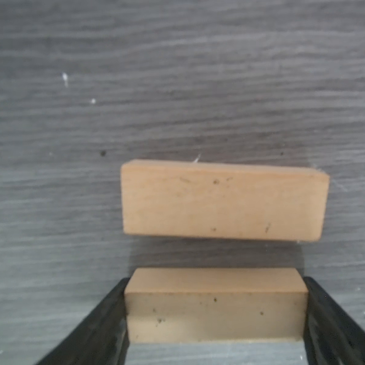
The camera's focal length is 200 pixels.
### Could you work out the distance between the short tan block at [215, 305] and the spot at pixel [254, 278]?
1.9 centimeters.

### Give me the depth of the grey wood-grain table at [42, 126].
9.2 centimeters.

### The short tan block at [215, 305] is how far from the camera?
7.8 centimeters.

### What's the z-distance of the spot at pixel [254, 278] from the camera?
8.4 centimeters.

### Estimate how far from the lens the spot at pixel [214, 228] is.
7.4 centimeters.

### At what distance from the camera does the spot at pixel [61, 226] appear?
10.1 centimeters.

